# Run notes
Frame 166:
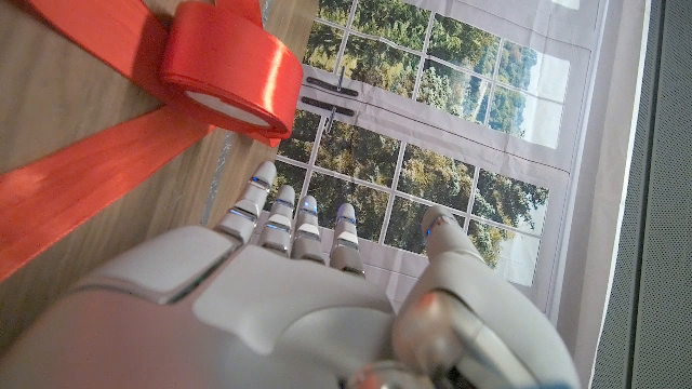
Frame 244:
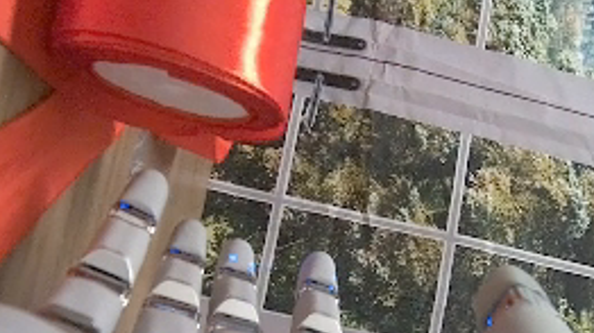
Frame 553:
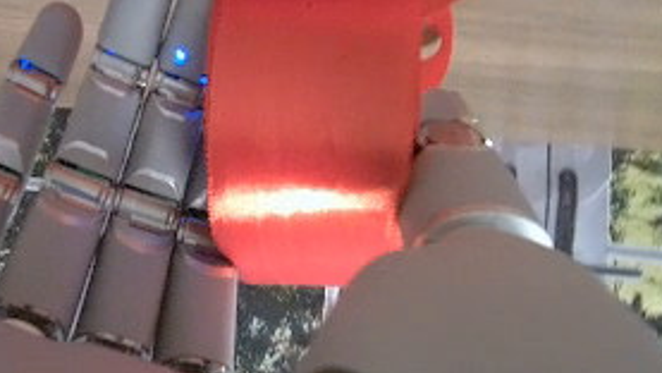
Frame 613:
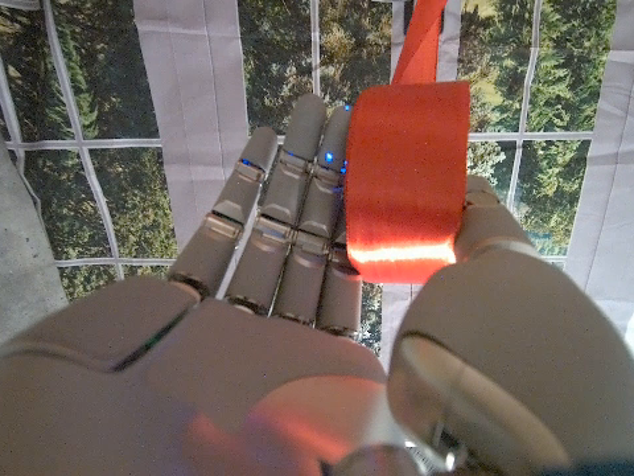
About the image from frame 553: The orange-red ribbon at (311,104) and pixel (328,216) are 0.02 m apart.
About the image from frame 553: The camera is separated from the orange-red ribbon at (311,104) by 0.10 m.
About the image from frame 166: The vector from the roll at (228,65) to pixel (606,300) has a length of 0.90 m.
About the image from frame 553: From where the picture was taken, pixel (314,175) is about 0.10 m away.
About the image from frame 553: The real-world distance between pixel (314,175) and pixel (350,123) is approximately 0.01 m.
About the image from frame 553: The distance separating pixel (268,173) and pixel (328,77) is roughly 0.02 m.
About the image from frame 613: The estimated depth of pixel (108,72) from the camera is 0.49 m.
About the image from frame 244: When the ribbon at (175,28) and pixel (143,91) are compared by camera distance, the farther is pixel (143,91).
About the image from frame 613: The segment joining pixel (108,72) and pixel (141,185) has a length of 0.16 m.
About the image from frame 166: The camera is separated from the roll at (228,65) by 0.14 m.
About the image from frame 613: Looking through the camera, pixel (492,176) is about 0.48 m away.
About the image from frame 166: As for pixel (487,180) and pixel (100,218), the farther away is pixel (487,180).
